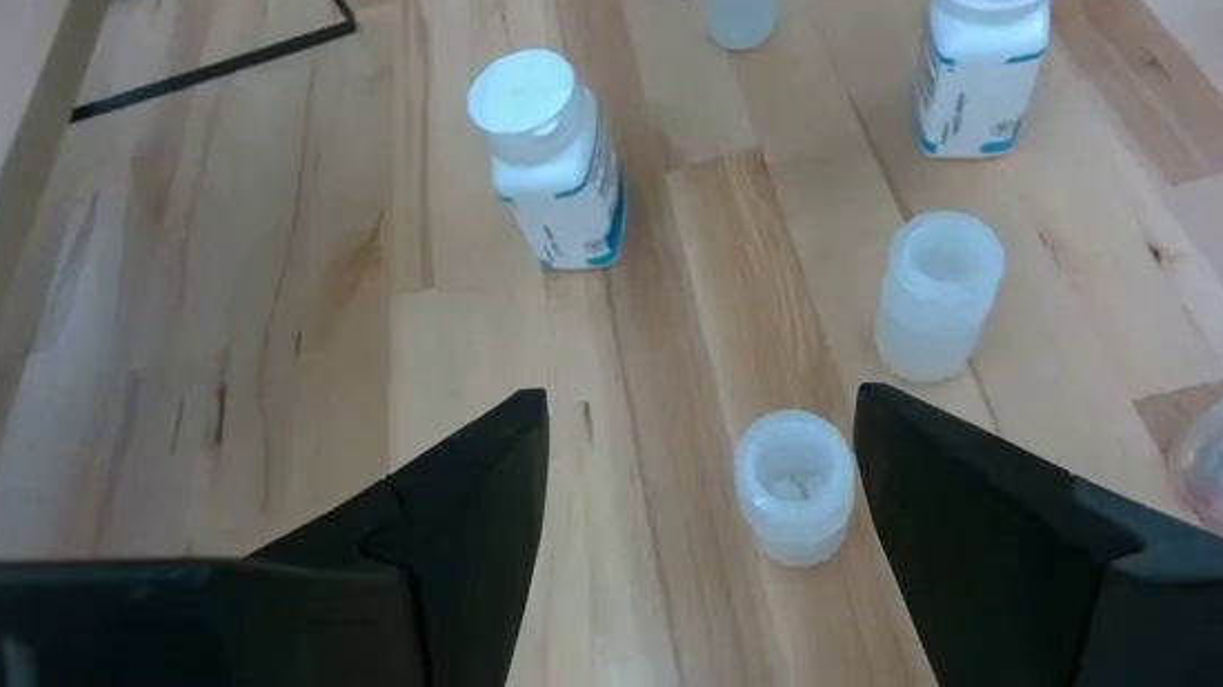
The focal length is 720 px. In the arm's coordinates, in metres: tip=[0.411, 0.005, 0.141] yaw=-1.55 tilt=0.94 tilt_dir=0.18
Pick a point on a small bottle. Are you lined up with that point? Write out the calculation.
Small bottle: pixel (797, 481)
Going straight down, the gripper lands at: (768, 596)
Offset right in the picture: about 0.013 m
Offset up in the picture: about 0.018 m
Picture right, in the arm's axes = (cos(yaw), sin(yaw)) = (cos(-1.55), sin(-1.55)) = (0.021, -1.000)
Picture up, in the arm's axes = (-sin(yaw), cos(yaw)) = (1.000, 0.021)
Move = offset right * picture right + offset up * picture up = 0.013 * (0.021, -1.000) + 0.018 * (1.000, 0.021) = (0.018, -0.013) m
Target = tip + move = (0.411, 0.005) + (0.018, -0.013) = (0.429, -0.008) m
Length of the move = sqrt(0.018^2 + (-0.013)^2) = 0.022 m
Lined up (within 0.02 m)? 0.022 >= 0.02, so no
